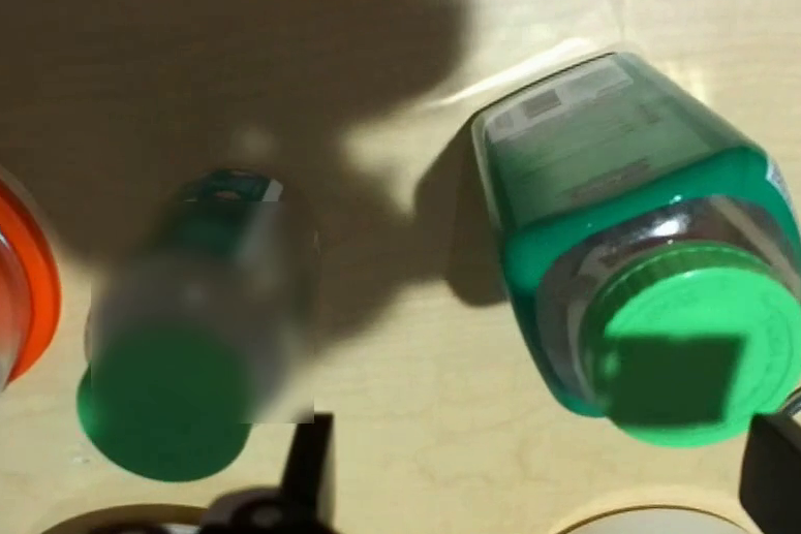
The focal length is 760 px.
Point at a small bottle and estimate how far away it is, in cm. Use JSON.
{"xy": [653, 264], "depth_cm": 20.6}
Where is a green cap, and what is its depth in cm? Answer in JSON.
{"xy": [695, 321], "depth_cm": 20.5}
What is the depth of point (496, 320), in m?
0.425
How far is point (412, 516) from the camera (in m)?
0.501
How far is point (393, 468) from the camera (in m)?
0.480
